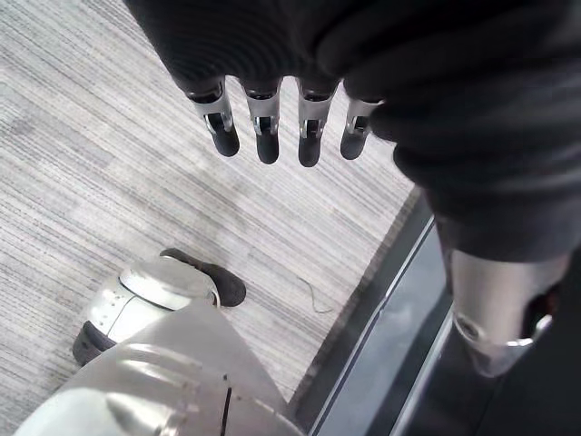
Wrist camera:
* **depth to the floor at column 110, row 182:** 0.516m.
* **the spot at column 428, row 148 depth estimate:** 0.060m.
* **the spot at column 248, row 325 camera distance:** 0.581m.
